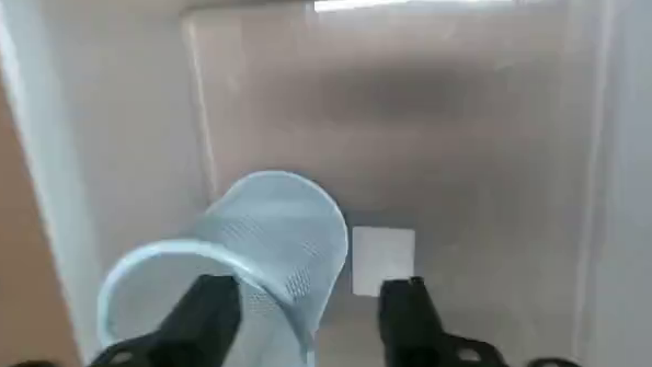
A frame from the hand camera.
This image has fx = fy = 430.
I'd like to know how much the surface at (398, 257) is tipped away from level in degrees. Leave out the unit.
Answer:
1
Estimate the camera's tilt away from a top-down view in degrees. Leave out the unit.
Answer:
22
